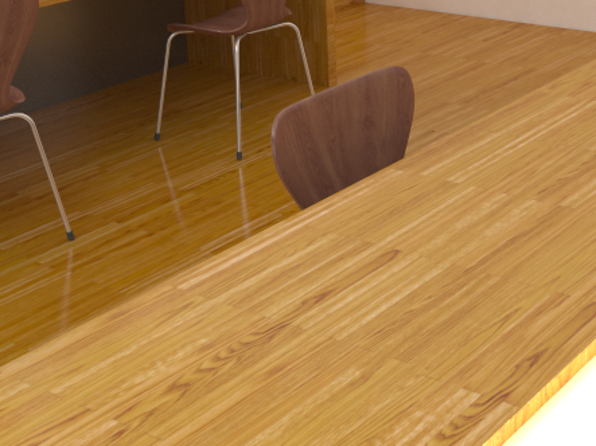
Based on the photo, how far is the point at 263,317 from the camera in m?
1.43

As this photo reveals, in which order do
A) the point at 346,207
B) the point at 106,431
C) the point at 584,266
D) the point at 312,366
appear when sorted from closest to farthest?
the point at 106,431 < the point at 312,366 < the point at 584,266 < the point at 346,207

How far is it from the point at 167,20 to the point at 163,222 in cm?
165

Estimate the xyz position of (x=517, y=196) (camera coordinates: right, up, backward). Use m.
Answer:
(0.32, 0.04, -1.74)

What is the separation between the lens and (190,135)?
4.00m

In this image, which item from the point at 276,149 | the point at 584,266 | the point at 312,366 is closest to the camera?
the point at 312,366

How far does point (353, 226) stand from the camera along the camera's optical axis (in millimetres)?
1669

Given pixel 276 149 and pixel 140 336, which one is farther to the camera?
pixel 276 149

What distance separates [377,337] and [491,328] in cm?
13

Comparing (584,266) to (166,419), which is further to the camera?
(584,266)

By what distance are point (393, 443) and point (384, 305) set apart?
0.29 metres

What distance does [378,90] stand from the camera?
6.80 feet

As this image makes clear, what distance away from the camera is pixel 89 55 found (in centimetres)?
447

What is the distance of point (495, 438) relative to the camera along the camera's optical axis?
3.87ft

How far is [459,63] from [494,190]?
9.84 ft

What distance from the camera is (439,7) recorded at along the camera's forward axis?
556 cm

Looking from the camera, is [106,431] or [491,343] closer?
[106,431]

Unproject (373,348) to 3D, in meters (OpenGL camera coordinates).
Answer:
(0.08, -0.14, -1.35)

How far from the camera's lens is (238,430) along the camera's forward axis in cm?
121

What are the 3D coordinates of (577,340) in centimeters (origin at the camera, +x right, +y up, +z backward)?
(31, -13, -134)

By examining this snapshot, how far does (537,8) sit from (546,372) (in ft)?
13.8

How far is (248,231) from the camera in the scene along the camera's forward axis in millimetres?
3220

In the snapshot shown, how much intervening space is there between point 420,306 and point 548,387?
222mm
